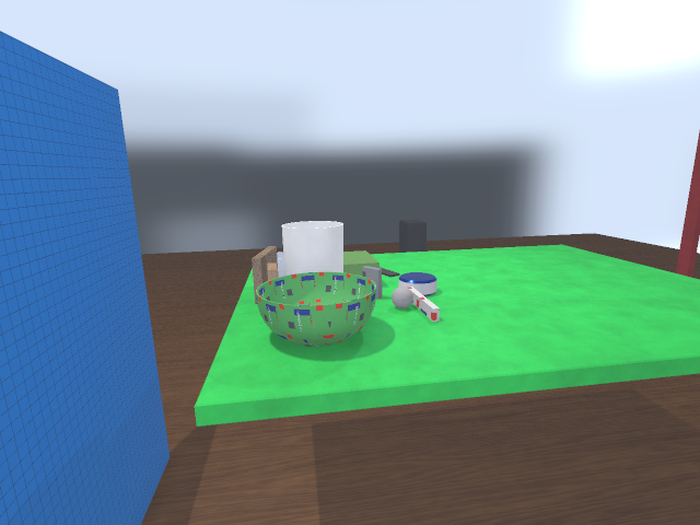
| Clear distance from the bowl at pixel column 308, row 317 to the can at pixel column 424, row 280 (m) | 0.165 |
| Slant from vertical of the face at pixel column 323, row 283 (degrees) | 8 |
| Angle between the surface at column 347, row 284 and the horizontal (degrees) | 83 |
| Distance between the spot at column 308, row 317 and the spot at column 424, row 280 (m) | 0.361 |
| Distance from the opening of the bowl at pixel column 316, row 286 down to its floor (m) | 0.078 |
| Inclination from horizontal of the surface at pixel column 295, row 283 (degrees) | 84 |
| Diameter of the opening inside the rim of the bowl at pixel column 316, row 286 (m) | 0.193 |
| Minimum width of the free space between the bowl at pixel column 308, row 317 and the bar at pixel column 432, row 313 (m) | 0.113 |
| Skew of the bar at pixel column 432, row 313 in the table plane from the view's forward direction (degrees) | 10 |
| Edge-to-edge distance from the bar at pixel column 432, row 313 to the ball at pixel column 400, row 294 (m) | 0.008 |
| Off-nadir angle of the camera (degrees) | 77 |
